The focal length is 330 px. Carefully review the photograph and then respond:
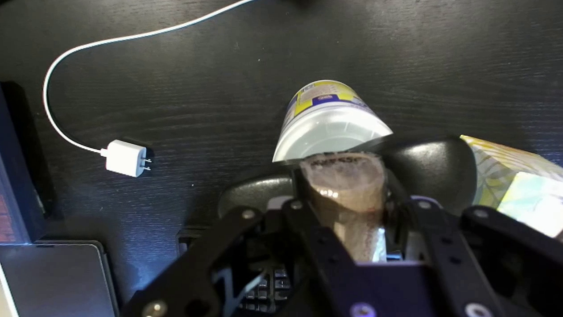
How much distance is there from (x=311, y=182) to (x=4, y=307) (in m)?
0.733

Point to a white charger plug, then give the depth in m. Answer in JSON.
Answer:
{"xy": [125, 158], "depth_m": 0.458}

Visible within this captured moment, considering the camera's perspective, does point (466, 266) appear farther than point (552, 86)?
No

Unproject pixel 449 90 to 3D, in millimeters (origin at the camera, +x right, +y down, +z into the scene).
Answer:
(217, -88, 422)

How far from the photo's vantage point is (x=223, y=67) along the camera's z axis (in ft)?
1.421

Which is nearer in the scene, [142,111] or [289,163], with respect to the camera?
[289,163]

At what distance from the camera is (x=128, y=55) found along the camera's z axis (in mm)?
437

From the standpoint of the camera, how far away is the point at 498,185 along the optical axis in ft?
1.117

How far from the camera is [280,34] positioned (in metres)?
0.414

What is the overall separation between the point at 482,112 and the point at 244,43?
1.063 ft

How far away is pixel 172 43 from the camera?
1.403 ft

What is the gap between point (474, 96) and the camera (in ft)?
1.386

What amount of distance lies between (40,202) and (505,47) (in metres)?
0.696

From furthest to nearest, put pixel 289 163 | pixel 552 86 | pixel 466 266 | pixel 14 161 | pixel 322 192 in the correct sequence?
1. pixel 14 161
2. pixel 552 86
3. pixel 289 163
4. pixel 322 192
5. pixel 466 266

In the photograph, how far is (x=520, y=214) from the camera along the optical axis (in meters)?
0.334

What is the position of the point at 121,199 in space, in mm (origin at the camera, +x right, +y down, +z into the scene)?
(-250, 64, 513)

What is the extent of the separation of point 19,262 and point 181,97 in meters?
0.418

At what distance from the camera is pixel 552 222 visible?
0.341m
